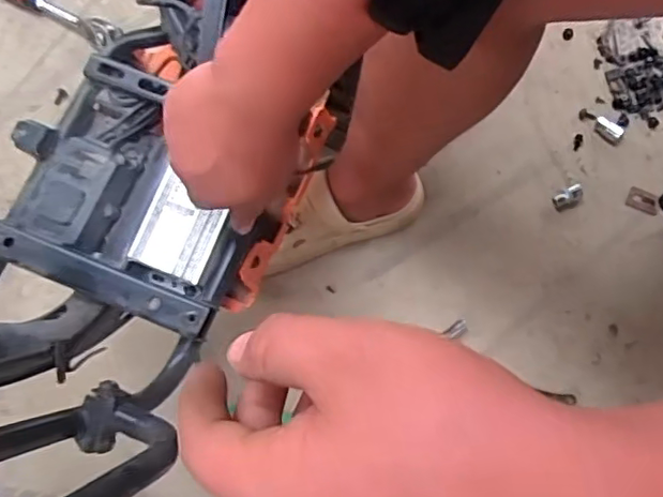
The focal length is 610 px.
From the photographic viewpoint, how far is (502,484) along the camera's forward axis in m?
0.15

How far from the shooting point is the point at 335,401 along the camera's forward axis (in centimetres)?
17.4

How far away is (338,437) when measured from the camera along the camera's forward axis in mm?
169

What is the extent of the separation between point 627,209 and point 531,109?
0.19 m

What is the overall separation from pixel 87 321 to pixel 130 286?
4.5 centimetres

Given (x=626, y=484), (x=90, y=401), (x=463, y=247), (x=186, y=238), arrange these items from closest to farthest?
(x=626, y=484) → (x=90, y=401) → (x=186, y=238) → (x=463, y=247)

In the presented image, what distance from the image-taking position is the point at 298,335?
0.20 meters

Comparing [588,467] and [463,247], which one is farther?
[463,247]

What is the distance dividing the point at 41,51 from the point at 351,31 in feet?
2.59

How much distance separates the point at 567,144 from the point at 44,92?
2.443 ft

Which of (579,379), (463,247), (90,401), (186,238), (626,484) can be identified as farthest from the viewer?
(463,247)

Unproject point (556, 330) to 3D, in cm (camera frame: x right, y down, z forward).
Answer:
(28.6, 10.4, 74.0)

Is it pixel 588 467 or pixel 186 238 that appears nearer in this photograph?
pixel 588 467

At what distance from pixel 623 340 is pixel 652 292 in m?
0.07

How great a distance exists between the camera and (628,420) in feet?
0.51

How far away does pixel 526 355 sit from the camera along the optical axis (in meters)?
0.73

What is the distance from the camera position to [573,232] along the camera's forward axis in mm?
774

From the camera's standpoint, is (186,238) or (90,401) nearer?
(90,401)

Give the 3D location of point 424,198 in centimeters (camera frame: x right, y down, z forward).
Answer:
(12.6, -6.5, 80.5)

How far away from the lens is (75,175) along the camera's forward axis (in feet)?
1.90

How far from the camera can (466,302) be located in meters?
0.77

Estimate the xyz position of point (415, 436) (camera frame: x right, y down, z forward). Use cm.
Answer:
(2.3, 5.0, 15.9)

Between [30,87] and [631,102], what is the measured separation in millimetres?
861
